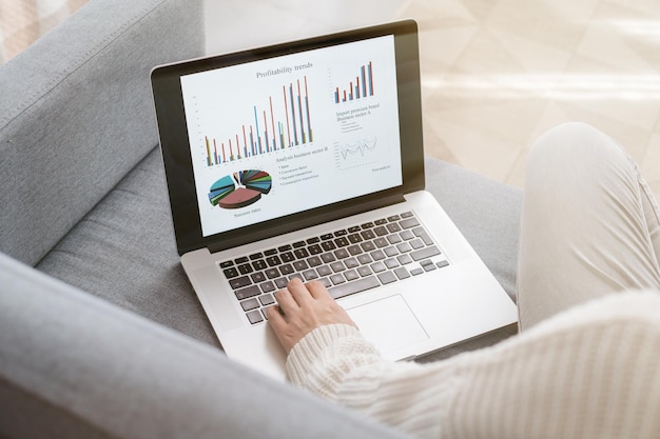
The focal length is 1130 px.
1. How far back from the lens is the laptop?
roughly 1.48 m
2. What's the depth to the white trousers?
roughly 1.37 m
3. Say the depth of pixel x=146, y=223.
roughly 1.52 m
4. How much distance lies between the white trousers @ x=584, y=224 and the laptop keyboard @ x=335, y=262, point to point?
roughly 0.32 m
